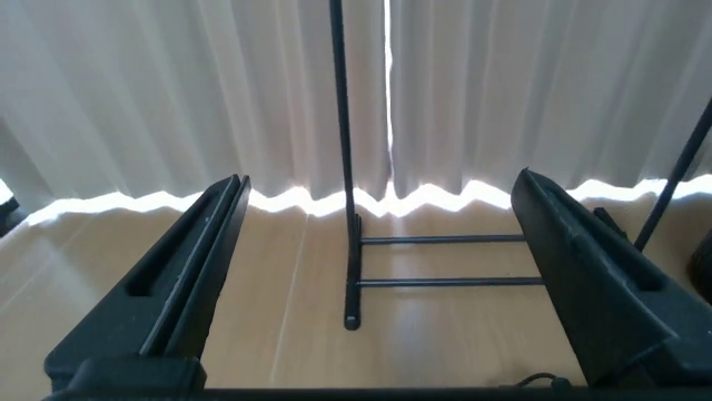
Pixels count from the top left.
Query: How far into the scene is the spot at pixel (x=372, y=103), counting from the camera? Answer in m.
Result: 1.004 m.
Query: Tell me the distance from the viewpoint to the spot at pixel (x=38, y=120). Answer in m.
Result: About 1.160 m from the camera.
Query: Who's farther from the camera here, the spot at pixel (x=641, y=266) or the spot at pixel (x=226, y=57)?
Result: I think the spot at pixel (x=226, y=57).
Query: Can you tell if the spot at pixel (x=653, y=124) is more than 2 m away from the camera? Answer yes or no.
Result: no
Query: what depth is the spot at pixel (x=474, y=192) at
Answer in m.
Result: Its depth is about 1.176 m.
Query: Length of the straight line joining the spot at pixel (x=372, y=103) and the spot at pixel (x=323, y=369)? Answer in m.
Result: ~0.682 m
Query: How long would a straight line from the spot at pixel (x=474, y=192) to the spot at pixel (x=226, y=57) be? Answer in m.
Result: About 0.844 m, straight-line.
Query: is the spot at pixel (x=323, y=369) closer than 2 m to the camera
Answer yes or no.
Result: yes
